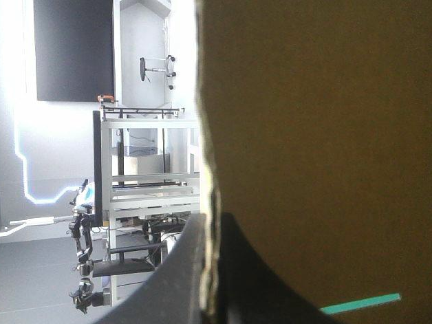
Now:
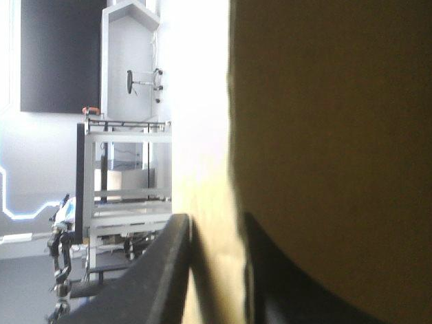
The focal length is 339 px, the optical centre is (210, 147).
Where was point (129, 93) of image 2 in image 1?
[143, 80]
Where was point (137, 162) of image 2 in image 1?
[153, 148]
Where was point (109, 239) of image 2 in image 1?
[128, 221]
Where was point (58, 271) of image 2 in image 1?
[80, 251]
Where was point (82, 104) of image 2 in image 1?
[97, 92]
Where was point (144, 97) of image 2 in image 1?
[158, 84]
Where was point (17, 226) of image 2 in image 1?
[39, 210]
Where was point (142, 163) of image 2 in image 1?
[157, 148]
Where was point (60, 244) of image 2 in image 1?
[81, 226]
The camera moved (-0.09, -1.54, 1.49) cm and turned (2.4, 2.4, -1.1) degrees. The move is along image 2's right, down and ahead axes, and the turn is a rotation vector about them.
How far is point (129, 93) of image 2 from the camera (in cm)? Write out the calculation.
Same point in image 1: (143, 80)
Lens distortion: small
With the camera's turn undone = (143, 80) rotated by (-2.4, -2.4, 1.1) degrees = (130, 93)
Parallax in x = 130 - 129 = 1 px, too small to triangulate
Depth ~ 588.2 cm
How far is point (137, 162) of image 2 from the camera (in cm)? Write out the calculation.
Same point in image 1: (153, 148)
Lens distortion: small
With the camera's turn undone = (153, 148) rotated by (-2.4, -2.4, 1.1) degrees = (138, 161)
Parallax in x = 138 - 137 = 1 px, too small to triangulate
Depth ~ 596.9 cm
